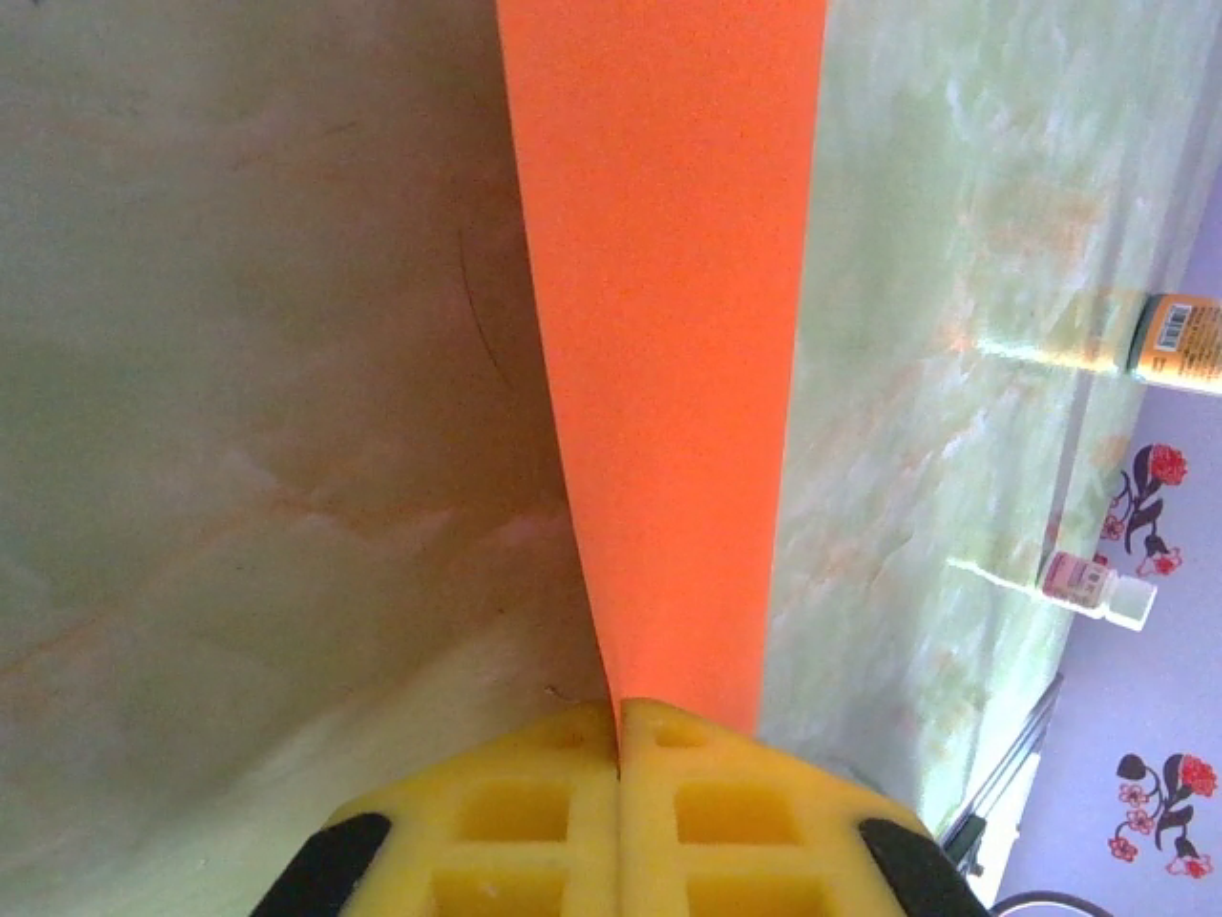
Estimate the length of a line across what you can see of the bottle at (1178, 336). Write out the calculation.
True size ~ 5.1 cm
Edge pixels: (1172, 386), (1183, 295)
Size in the image = sqrt((1183 - 1172)**2 + (386 - 295)**2) = 92 px
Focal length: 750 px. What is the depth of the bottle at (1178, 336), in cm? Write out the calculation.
Distance = focal length * true size / size in the image = 750 * 5.1 / 92 = 41.6 cm
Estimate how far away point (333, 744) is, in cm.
9.5
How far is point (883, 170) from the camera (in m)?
0.158
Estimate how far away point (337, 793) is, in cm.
9.7
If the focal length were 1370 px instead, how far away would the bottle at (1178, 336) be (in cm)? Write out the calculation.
Distance = focal length * true size / size in the image = 1370 * 5.1 / 92 = 75.9 cm
